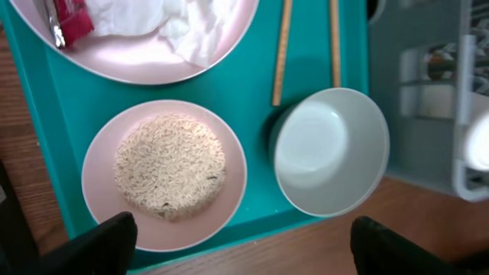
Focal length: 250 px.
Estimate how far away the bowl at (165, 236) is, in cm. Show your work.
Actual size ≈ 12.2 cm
Edges: (98, 131), (231, 216)
Size in the image = √((231 − 98)² + (216 − 131)²) = 158 px
Distance from the camera = focal length × actual size / size in the image = 250 × 12.2 / 158 = 19.3 cm
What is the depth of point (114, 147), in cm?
19.7
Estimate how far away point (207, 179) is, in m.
0.230
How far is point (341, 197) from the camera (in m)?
0.254
